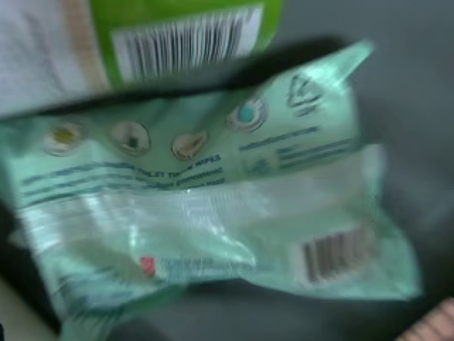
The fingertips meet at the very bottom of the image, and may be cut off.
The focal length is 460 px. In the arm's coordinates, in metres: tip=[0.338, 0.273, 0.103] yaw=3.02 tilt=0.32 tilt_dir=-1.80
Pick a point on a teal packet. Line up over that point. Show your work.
Teal packet: pixel (173, 193)
Spot straight below the gripper: (218, 262)
Offset right in the image ≈ -0.014 m
Offset up in the image ≈ 0.021 m
Image right, in the arm's axes = (cos(yaw), sin(yaw)) = (cos(3.02), sin(3.02)) = (-0.993, 0.121)
Image up, in the arm's axes = (-sin(yaw), cos(yaw)) = (-0.121, -0.993)
Move = offset right · image right + offset up · image up = -0.014 · (-0.993, 0.121) + 0.021 · (-0.121, -0.993) = (0.011, -0.023) m
New position = tip + move = (0.338, 0.273) + (0.011, -0.023) = (0.349, 0.250) m
Distance to move = √(0.011² + (-0.023)²) = 0.025 m
Lined up before moving (within 0.02 m)? 0.025 ≥ 0.02, so no
